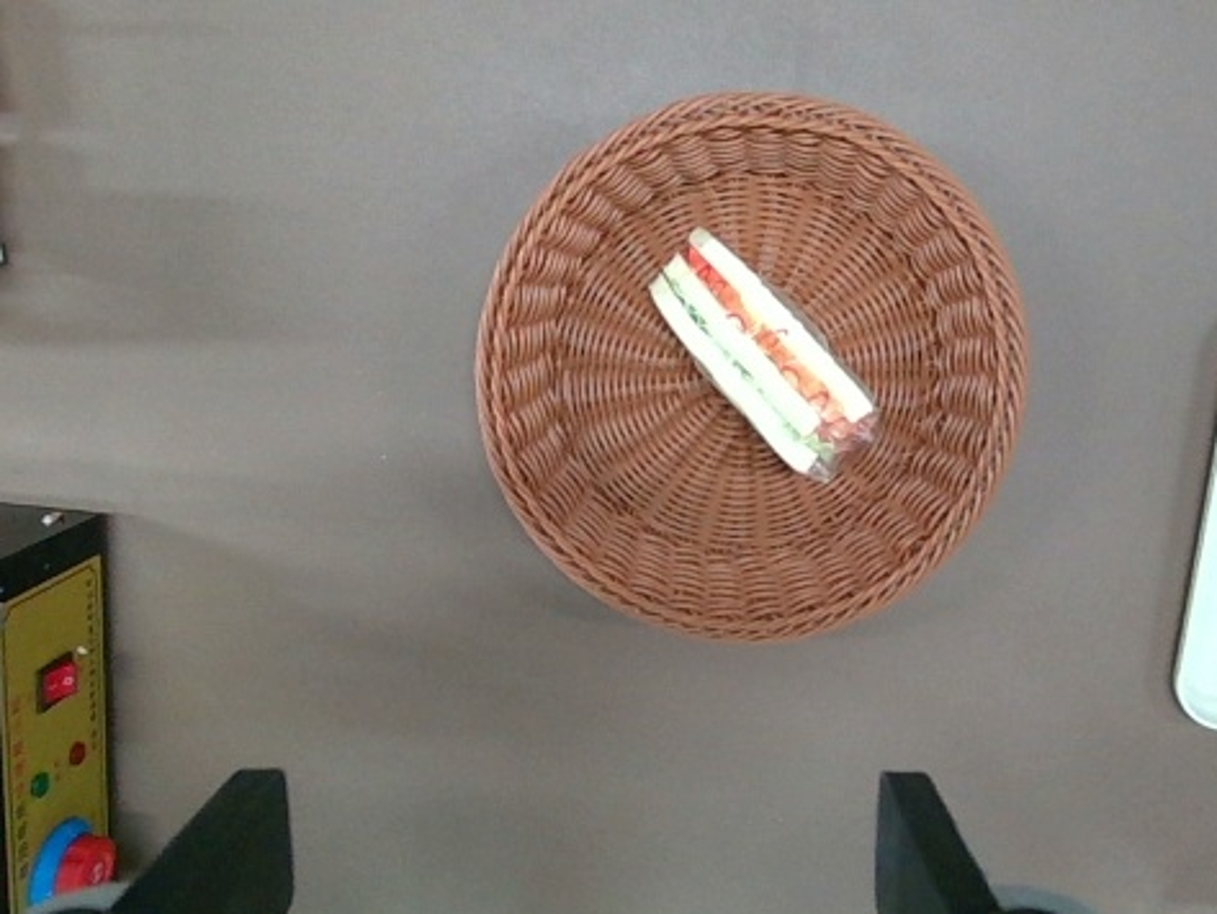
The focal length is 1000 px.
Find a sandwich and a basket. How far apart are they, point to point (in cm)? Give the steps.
Sandwich: pixel (762, 359), depth ≈ 48.5 cm
Basket: pixel (582, 482), depth ≈ 58.3 cm
Offset in the image plane ≈ 11.4 cm
Depth offset = 58.3 − 48.5 = 9.8 cm
Total distance = √(offset in the image plane² + depth offset²) = √(11.4² + 9.8²) = 15.0 cm
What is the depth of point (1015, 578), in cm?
60.9
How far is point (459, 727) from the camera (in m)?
0.64
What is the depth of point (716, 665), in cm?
62.4
